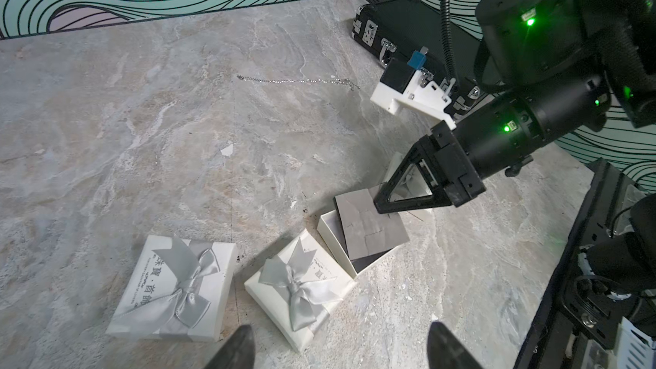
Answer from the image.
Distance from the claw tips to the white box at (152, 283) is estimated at 19.0 centimeters.
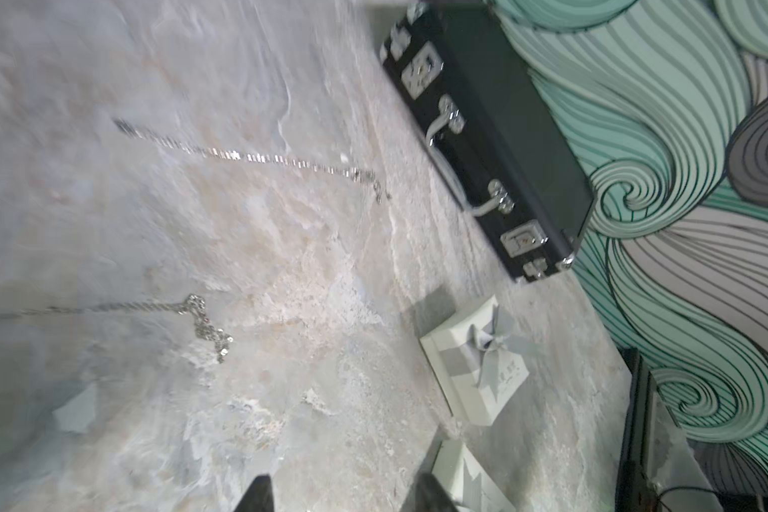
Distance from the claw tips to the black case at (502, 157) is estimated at 33.9 centimeters.
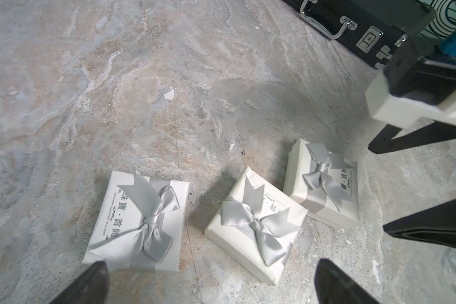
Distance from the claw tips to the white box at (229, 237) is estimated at 10.0 centimeters.
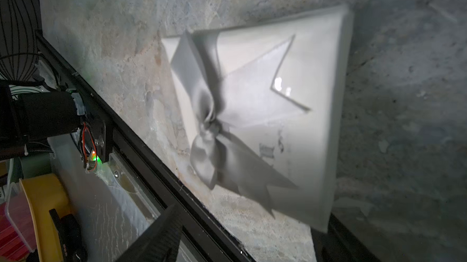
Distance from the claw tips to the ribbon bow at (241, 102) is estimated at 6.1 centimeters.
